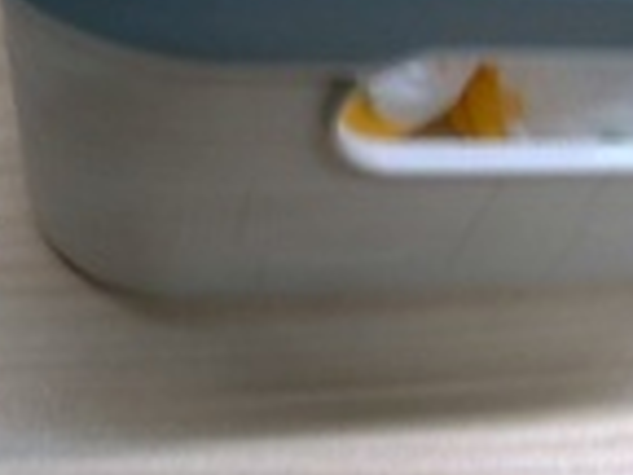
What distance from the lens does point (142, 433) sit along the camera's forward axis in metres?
0.17

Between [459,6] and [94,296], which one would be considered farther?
[94,296]

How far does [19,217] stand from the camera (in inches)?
7.62

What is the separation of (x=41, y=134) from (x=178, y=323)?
50mm

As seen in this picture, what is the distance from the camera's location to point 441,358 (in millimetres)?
197

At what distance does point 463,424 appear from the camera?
190 millimetres

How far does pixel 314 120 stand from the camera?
144 millimetres

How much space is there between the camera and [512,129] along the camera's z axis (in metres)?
0.20

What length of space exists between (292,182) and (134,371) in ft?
0.17

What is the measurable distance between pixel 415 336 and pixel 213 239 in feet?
0.17

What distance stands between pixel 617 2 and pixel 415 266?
74 mm

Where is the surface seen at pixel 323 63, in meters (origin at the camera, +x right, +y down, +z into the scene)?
(0.001, -0.024, 0.129)

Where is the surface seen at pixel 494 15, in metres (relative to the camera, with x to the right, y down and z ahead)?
(0.024, -0.030, 0.129)

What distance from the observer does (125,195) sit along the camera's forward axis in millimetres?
160

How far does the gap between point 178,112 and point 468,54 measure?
4.2cm

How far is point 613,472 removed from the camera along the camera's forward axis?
0.628 ft

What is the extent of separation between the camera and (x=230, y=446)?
17.7 centimetres

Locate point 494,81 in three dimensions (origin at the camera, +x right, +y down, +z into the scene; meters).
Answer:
(0.035, -0.031, 0.192)

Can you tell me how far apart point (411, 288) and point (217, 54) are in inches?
3.50
